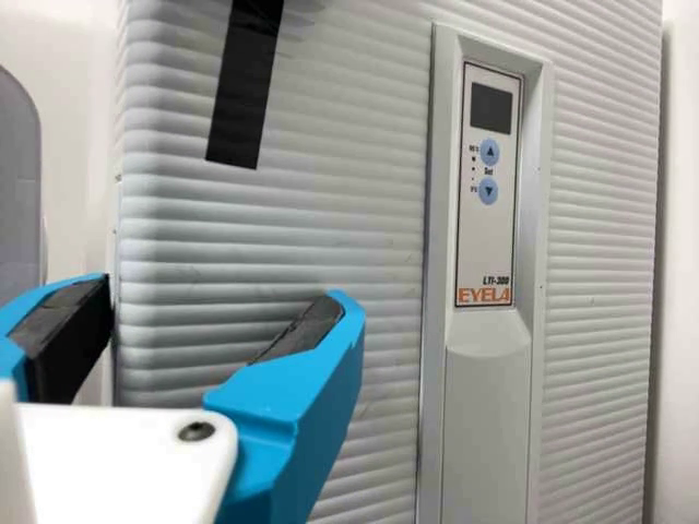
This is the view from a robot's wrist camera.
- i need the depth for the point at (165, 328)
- 5.2 inches
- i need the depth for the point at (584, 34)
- 7.9 inches
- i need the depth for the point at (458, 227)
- 7.2 inches
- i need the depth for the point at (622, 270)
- 8.6 inches
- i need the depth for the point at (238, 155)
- 5.6 inches
